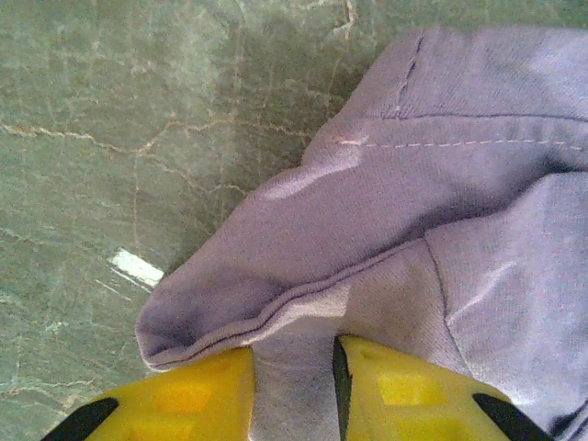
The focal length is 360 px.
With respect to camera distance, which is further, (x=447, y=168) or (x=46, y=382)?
(x=46, y=382)

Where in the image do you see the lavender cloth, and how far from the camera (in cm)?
(441, 184), 7.6 cm

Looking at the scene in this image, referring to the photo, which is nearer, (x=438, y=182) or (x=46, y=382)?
(x=438, y=182)

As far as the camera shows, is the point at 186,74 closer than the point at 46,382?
Yes

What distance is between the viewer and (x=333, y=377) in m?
0.09

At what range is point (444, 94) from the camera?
0.07m

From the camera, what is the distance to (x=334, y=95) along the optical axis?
0.07m

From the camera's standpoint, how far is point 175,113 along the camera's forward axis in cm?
7.3

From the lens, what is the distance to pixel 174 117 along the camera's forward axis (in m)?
0.07

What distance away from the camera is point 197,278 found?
0.08 metres

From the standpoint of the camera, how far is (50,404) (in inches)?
3.93

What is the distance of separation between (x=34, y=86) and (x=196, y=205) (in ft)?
0.13

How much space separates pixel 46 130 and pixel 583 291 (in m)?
0.13

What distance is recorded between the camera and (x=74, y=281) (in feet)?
0.28

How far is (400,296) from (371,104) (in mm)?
43

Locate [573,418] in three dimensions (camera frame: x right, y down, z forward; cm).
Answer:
(7.9, 5.4, 9.9)

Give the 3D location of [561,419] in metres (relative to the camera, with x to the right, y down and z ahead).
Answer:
(0.075, 0.055, 0.099)
